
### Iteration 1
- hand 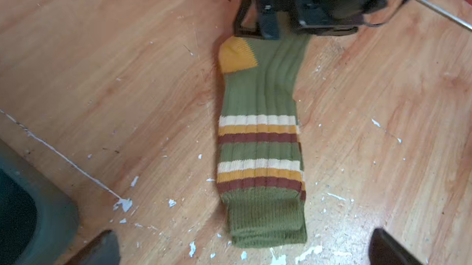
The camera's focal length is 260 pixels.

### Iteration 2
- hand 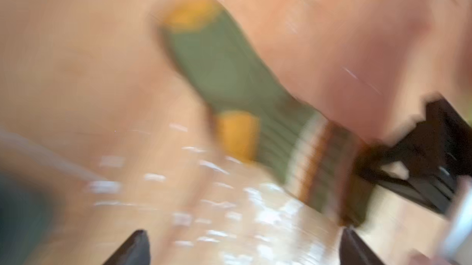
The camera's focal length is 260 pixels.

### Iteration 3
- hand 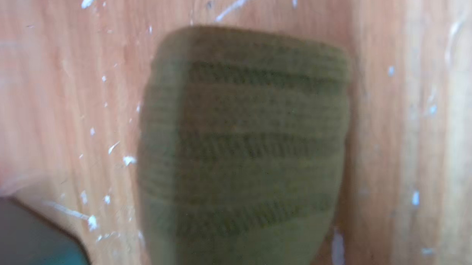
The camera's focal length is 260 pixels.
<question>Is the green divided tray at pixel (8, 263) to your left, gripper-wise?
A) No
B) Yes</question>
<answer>B) Yes</answer>
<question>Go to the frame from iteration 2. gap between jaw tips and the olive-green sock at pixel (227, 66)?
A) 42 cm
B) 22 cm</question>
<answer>B) 22 cm</answer>
